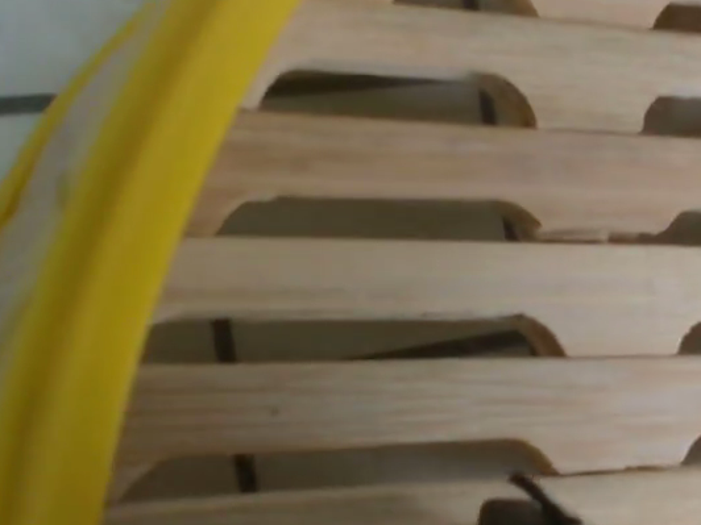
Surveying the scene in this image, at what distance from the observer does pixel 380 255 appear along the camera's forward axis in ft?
0.446

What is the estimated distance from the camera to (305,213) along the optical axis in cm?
13.5

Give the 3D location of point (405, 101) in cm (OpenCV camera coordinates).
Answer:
(0.6, -1.9, 14.4)

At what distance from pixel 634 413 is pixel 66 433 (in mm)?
83

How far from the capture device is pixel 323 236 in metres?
0.135

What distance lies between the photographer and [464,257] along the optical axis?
141 millimetres

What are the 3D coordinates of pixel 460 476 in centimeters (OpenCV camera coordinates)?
(1.2, 2.5, 13.7)

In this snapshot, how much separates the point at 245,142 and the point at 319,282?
0.057 feet

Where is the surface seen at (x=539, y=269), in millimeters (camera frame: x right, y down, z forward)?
(22, 1, 145)

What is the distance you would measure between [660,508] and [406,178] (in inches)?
1.90

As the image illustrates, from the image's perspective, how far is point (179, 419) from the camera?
0.118 m

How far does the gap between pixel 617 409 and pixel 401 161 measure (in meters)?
0.039

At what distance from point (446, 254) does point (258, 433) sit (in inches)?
1.31

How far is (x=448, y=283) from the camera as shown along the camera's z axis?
0.456 ft

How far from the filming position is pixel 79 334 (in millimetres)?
81

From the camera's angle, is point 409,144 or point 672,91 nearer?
point 409,144

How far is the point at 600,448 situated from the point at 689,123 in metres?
0.050

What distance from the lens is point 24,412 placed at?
0.262ft

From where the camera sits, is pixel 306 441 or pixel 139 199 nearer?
pixel 139 199

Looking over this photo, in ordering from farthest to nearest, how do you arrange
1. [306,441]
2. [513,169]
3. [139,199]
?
1. [513,169]
2. [306,441]
3. [139,199]

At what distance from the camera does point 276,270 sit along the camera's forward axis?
0.128 metres

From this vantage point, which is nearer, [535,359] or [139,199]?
[139,199]

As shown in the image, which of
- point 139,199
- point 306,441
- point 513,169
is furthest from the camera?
point 513,169
